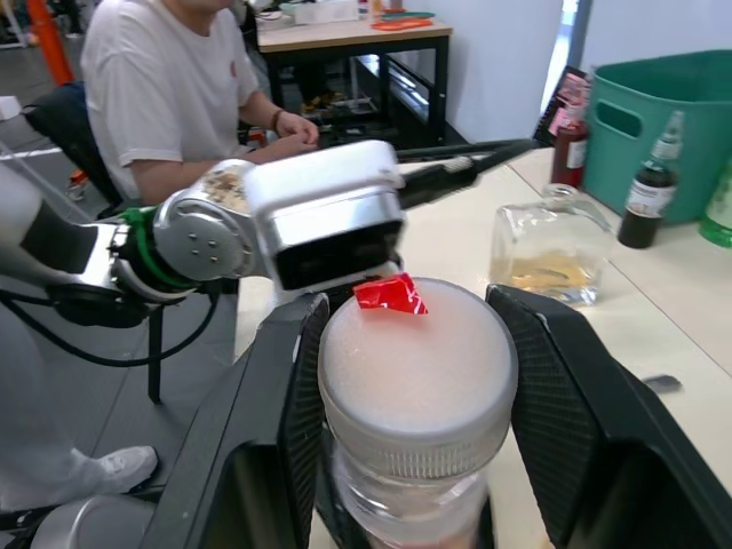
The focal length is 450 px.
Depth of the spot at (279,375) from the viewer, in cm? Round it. That's 7 cm.
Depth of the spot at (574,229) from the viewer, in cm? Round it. That's 38 cm.
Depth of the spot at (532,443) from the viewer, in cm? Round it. That's 8 cm.
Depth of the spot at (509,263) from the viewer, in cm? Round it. That's 41 cm.
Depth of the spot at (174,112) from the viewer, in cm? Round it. That's 86 cm.
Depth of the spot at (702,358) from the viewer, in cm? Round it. That's 36 cm.
